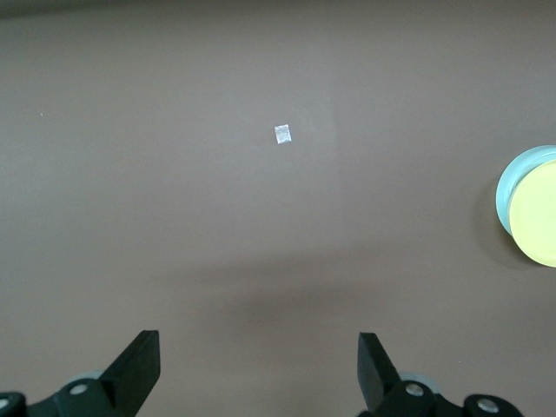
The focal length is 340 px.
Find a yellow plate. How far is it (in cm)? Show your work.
Pixel: (533, 200)
Edge pixels: (532, 170), (532, 258)
Span in the image = 258 - 170 = 88 px
Real span ≈ 15.0 cm
Distance = focal length · real span / span in the image = 340 · 15.0 / 88 = 58.0 cm
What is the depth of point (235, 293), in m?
0.613
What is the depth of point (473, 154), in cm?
58.6
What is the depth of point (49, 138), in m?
0.590
